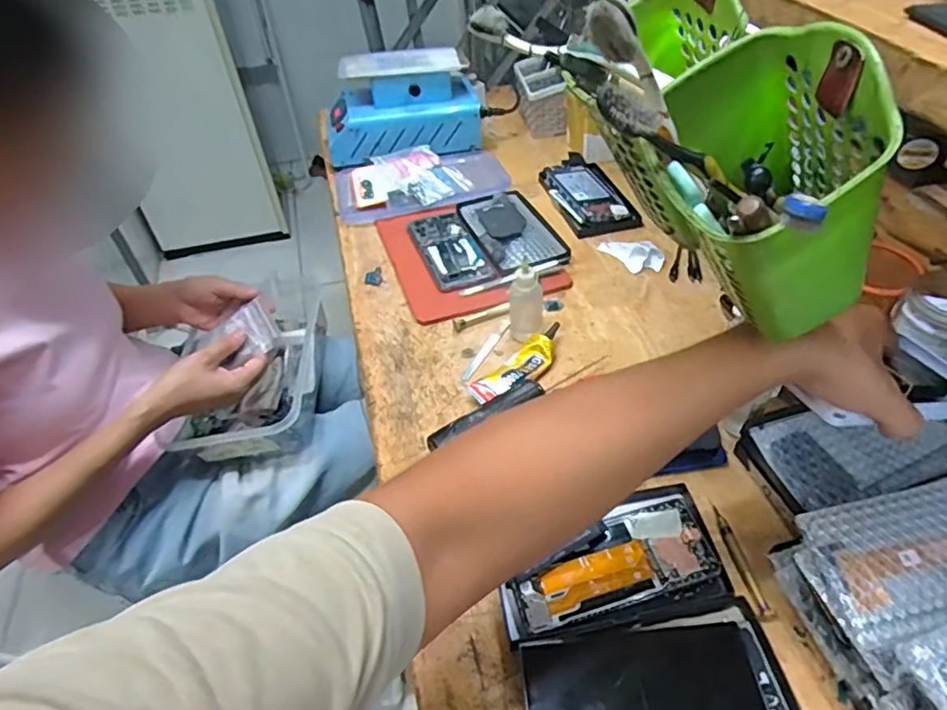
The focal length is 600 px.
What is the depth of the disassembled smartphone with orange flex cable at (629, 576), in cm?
48.6
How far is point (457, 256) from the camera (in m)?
0.798
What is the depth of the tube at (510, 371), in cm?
64.7
